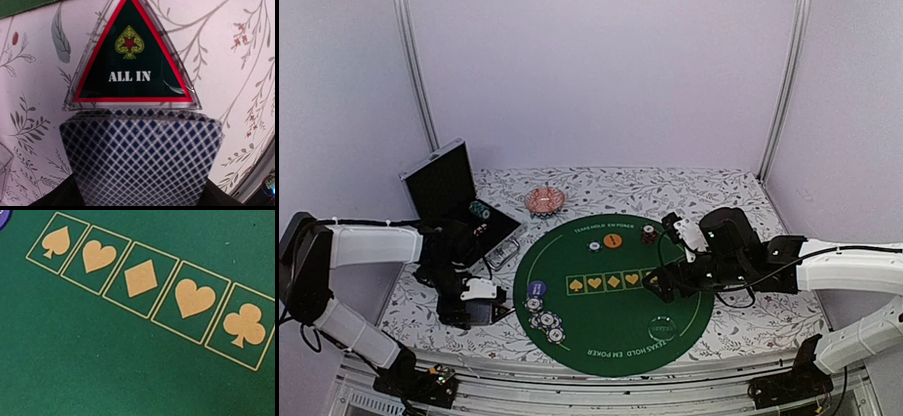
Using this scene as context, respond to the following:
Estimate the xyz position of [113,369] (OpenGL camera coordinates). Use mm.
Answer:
(-18, -43, -236)

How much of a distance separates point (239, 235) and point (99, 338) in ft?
0.461

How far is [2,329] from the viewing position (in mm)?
267

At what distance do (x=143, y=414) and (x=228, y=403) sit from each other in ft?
0.200

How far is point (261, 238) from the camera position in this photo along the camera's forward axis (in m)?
0.241

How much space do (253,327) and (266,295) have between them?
0.027 meters

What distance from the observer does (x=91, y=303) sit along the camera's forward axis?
0.840ft

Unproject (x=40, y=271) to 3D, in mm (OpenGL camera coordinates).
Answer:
(-87, 36, -276)

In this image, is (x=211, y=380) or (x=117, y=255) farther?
(x=117, y=255)

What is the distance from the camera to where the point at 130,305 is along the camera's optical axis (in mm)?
248

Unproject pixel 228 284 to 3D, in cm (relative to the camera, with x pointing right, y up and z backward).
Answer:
(7.0, 2.1, -23.7)

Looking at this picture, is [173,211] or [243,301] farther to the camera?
[173,211]

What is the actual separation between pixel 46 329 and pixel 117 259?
8.4 cm

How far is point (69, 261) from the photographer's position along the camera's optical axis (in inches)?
10.72

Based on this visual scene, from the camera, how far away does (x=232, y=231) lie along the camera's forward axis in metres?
0.249

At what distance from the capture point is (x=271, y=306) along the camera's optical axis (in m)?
0.225

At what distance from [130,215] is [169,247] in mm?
51

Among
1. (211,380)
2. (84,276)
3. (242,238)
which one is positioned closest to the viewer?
(211,380)

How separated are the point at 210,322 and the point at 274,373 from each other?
0.061m

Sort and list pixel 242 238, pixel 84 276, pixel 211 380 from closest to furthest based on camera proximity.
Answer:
pixel 211 380 → pixel 242 238 → pixel 84 276

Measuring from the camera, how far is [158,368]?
9.05 inches

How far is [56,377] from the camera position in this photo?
0.799 feet

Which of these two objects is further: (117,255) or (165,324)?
(117,255)
